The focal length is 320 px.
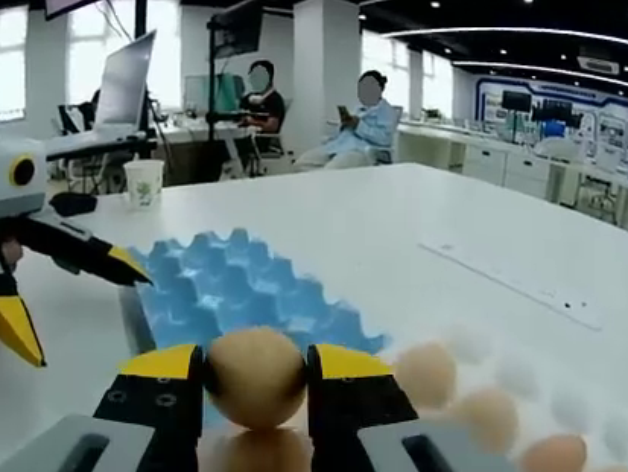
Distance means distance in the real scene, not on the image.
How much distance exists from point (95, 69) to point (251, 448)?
15.328ft

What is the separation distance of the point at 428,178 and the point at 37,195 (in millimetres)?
917

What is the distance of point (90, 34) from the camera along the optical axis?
283.6 centimetres

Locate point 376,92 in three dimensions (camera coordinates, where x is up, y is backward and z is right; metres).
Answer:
(1.066, -2.235, 0.509)

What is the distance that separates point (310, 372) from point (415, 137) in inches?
144.86

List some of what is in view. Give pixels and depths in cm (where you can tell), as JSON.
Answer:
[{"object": "blue egg tray", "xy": [247, 283], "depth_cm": 27.0}, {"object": "white tray", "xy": [554, 407]}]

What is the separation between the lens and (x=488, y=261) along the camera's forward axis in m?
0.415

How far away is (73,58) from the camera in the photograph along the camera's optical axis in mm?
2833

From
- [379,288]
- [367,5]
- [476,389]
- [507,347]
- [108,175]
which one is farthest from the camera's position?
[367,5]

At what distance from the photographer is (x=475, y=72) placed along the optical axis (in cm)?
589.8

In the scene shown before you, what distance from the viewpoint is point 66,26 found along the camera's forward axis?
2.578 meters

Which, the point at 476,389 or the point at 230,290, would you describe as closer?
the point at 476,389

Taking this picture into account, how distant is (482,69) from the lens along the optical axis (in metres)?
5.700

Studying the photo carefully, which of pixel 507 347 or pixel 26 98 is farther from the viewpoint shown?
pixel 26 98

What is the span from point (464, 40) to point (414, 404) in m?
6.678

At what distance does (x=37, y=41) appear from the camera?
95.00 inches

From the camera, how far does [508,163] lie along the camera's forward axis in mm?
2211

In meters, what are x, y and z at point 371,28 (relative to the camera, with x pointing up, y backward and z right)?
(3.688, -4.894, 1.222)
